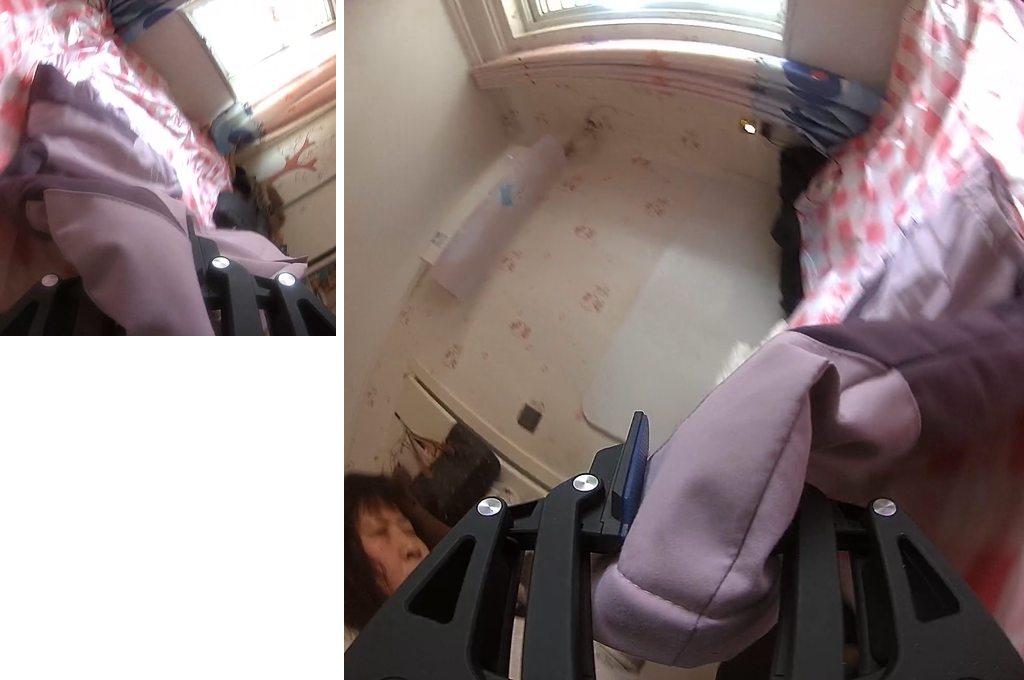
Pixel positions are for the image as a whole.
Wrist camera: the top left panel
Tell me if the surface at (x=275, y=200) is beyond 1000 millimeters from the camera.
yep
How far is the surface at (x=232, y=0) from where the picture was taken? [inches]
about 45.2 inches
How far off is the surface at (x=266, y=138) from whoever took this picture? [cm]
about 189.9 centimeters
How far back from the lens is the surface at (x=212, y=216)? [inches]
about 40.9 inches
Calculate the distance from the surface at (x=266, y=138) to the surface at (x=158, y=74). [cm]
about 122.8 centimeters
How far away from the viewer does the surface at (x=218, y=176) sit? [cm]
about 143.8 centimeters
